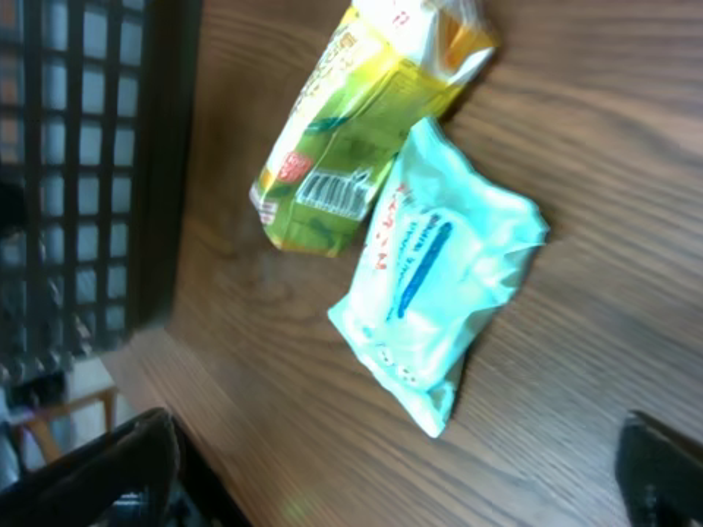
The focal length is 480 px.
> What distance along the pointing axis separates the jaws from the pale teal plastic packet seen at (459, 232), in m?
0.110 metres
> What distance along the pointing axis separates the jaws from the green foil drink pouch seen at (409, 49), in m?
0.126 metres
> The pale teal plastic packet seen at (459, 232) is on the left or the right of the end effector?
right
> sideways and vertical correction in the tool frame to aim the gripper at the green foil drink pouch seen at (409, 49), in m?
right by 0.005 metres / up by 0.070 metres
